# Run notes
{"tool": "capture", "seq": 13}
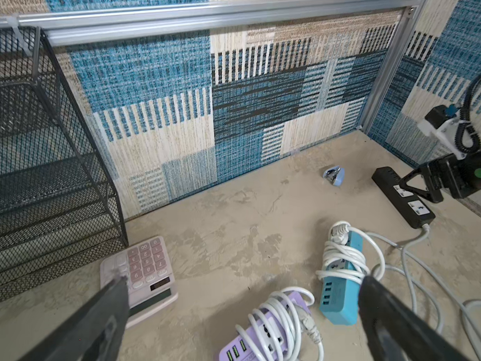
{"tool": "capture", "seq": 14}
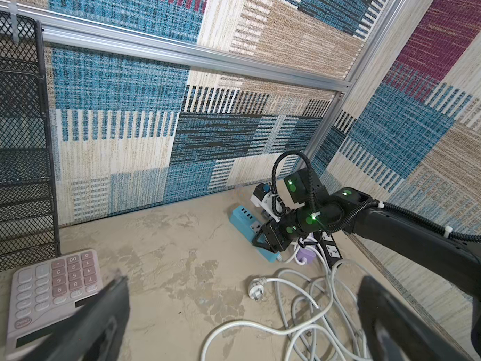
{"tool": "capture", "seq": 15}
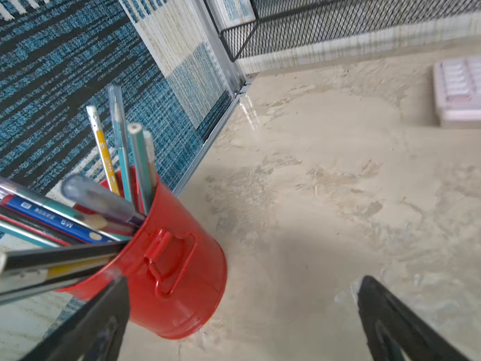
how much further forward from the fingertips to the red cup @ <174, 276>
2.1 inches.
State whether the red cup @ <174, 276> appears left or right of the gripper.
Left.
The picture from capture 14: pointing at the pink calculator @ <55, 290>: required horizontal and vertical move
Left: 12.2 inches, then down: 10.6 inches.
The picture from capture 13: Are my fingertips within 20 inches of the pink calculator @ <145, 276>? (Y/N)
Y.
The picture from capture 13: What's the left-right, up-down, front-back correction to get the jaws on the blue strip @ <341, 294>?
Right: 6.1 inches, then down: 10.5 inches, then forward: 6.9 inches.
